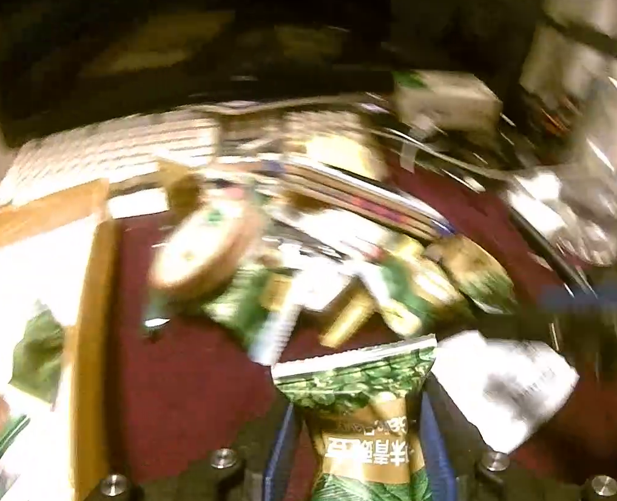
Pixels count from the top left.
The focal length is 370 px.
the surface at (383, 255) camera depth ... 207 mm.
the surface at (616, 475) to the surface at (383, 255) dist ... 180 mm.
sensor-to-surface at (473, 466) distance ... 65 mm.
